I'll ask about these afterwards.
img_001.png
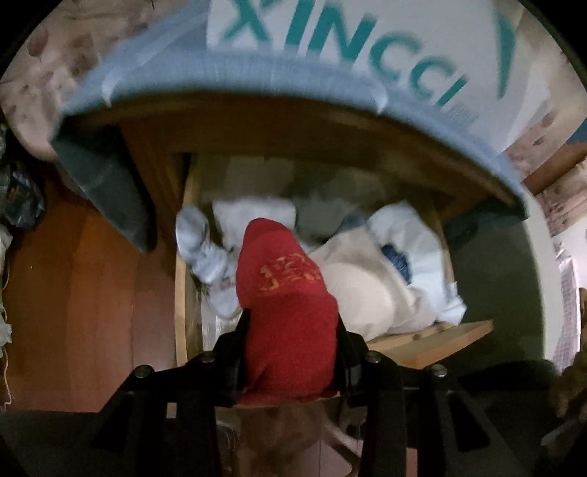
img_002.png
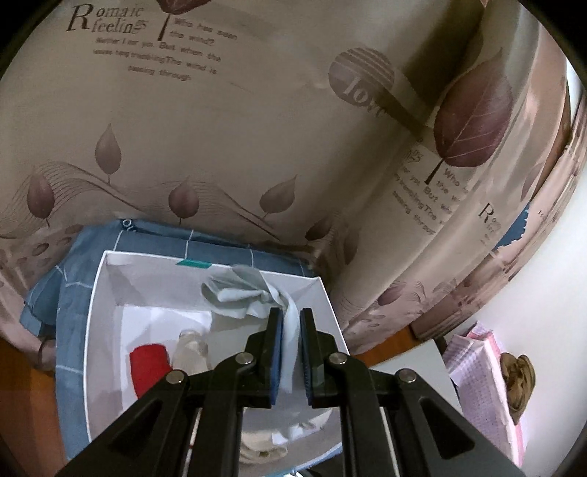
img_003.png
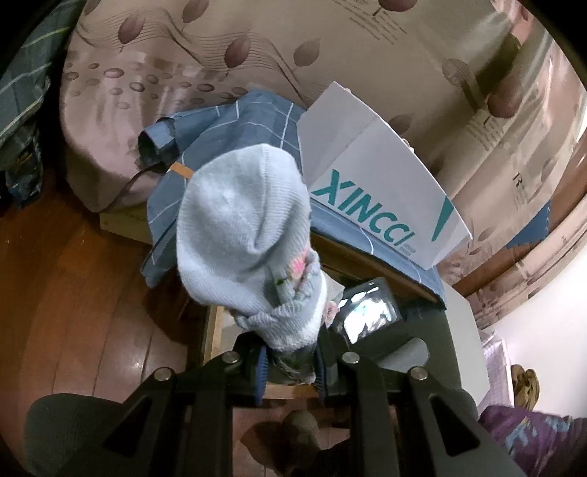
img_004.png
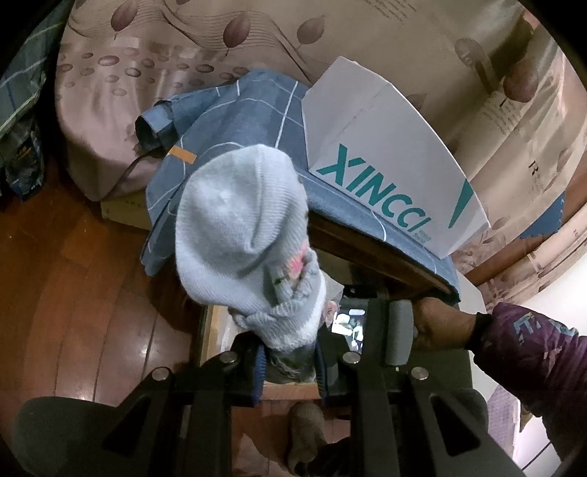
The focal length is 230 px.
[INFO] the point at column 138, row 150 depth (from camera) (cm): 37
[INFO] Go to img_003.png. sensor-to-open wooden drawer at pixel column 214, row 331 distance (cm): 26
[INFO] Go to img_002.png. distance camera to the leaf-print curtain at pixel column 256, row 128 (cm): 26
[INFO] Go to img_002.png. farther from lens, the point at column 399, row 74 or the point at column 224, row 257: point at column 224, row 257
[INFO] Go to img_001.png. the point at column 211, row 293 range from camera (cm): 21
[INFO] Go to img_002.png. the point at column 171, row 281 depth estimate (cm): 25
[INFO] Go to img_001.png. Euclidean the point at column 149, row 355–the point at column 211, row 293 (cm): 37
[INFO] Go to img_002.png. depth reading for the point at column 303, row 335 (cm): 10
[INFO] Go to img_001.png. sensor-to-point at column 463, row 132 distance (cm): 10
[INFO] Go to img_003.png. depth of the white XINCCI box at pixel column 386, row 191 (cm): 23
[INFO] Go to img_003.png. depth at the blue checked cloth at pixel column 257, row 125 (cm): 27
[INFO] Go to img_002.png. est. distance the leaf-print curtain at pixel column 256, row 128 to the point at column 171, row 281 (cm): 22
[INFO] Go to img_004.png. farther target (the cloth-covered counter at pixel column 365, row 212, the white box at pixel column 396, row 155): cloth-covered counter
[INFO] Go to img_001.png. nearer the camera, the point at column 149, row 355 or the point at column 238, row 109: point at column 238, row 109
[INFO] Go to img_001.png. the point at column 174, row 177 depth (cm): 19
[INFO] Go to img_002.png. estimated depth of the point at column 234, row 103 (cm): 22
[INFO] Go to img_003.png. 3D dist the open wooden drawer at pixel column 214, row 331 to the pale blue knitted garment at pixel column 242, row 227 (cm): 23
